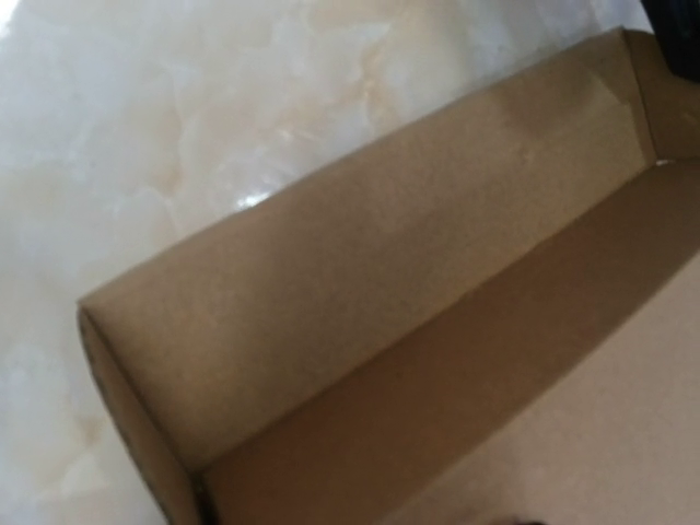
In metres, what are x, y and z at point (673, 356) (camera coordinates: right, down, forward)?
(0.069, 0.020, 0.106)

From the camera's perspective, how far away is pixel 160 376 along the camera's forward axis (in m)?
0.111

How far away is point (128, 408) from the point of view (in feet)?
0.325

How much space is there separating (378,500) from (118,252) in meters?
0.071

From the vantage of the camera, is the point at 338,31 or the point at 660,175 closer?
the point at 338,31

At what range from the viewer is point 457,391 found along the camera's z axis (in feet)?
0.343

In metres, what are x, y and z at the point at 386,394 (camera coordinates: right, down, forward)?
(0.009, 0.027, 0.113)

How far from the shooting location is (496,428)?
0.091 meters

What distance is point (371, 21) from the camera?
0.433 feet

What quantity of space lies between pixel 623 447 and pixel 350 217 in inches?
3.03

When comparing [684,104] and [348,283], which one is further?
[684,104]

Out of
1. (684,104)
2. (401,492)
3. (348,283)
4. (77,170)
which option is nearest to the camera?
(401,492)

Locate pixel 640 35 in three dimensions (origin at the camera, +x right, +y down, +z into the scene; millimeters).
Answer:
(94, -72, 158)

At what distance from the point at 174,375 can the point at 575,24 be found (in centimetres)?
15.4

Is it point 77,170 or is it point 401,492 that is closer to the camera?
point 401,492

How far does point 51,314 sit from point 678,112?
186mm

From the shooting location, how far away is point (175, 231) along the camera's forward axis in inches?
4.54

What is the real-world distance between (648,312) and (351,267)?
0.212ft

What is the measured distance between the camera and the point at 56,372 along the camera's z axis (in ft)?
0.349

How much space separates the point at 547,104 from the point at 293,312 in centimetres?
9.4

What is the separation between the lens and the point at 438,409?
0.335 feet

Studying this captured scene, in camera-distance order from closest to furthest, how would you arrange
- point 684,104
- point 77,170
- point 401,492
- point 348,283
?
1. point 401,492
2. point 77,170
3. point 348,283
4. point 684,104

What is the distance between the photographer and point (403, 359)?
123 mm
